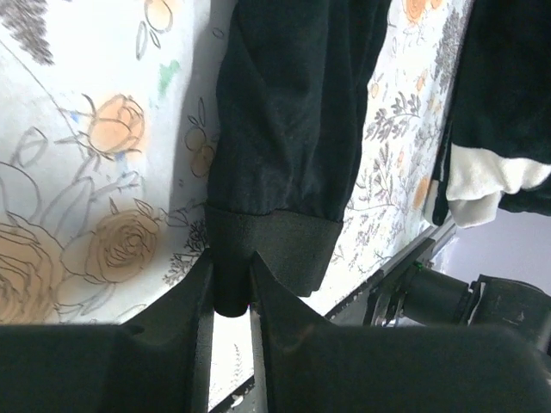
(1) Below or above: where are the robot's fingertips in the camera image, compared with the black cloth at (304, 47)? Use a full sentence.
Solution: The robot's fingertips appear below the black cloth at (304, 47) in the camera image.
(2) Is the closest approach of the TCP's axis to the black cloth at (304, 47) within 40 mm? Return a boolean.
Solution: false
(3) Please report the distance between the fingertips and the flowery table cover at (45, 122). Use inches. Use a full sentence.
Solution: The flowery table cover at (45, 122) sits 3.3 in from the gripper's fingertips.
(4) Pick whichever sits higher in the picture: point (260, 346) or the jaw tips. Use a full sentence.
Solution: In the picture, the jaw tips appear higher than point (260, 346).
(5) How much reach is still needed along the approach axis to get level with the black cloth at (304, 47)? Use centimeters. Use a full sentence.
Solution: Looking down the gripper's axis, the fingertips are behind the black cloth at (304, 47) by 4.7 cm.
